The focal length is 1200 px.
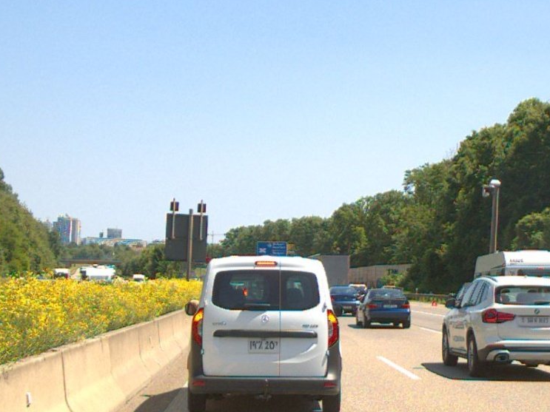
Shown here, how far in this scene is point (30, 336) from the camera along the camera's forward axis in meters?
10.2

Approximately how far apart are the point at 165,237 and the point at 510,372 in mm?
32682

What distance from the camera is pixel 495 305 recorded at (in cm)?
1952

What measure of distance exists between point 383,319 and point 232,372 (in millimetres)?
29341

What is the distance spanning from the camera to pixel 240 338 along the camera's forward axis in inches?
514

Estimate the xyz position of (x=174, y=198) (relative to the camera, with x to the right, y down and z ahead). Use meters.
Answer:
(-4.40, -0.30, 52.48)

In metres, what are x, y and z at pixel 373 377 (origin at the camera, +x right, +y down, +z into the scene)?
(1.63, 2.71, 19.61)

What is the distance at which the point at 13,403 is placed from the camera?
9.04 meters

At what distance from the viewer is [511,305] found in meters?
19.3

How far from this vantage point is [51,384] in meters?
10.6

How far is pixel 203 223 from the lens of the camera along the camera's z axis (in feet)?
172

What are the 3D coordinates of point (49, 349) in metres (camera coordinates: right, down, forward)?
(-2.12, 1.29, 11.26)

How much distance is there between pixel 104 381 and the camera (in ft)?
45.5

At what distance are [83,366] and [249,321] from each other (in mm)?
1860

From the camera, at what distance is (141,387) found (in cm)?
1656
